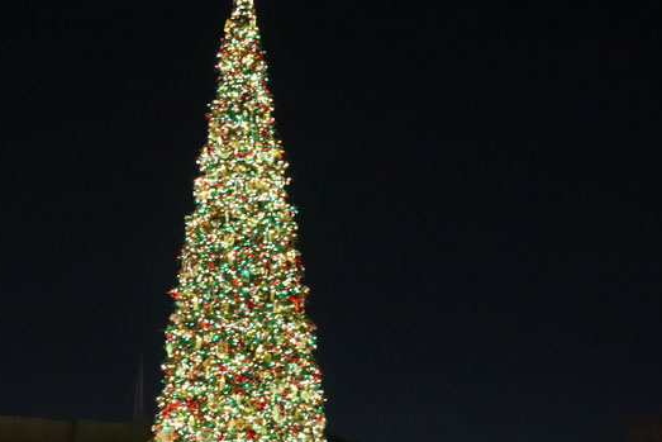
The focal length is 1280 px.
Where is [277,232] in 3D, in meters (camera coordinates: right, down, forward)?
(-1.11, 0.24, 26.62)

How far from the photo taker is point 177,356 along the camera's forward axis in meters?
26.0

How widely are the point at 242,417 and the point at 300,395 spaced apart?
4.28 ft

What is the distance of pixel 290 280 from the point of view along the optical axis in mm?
26373

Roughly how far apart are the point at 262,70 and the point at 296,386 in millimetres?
7019

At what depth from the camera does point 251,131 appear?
27288 mm

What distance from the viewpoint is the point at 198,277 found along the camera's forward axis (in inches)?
1032

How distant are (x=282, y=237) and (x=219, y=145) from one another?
7.99 ft

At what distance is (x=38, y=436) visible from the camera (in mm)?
48108

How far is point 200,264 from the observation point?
26.3 m

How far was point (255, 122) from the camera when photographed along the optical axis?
27.4 meters

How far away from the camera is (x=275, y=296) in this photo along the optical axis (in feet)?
85.9

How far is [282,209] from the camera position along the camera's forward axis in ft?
88.0

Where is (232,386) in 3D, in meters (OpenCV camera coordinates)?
(-1.97, 3.32, 25.52)

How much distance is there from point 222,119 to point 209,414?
6.31 m

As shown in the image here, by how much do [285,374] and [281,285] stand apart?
183 cm

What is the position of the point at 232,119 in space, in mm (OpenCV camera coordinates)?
(-2109, -2160, 27303)

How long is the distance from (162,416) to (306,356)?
125 inches
